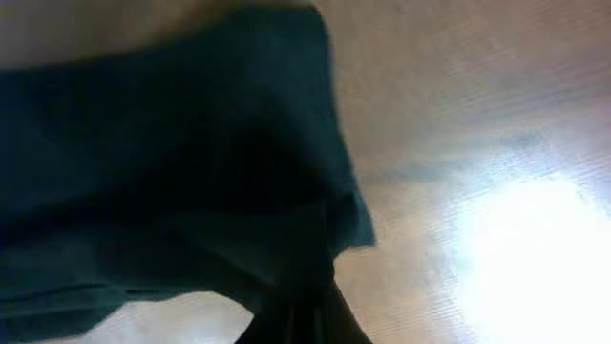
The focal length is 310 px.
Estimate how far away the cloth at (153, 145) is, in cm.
19.1
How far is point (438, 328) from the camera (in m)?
0.188
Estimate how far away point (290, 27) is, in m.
0.163
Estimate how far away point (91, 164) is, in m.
0.192
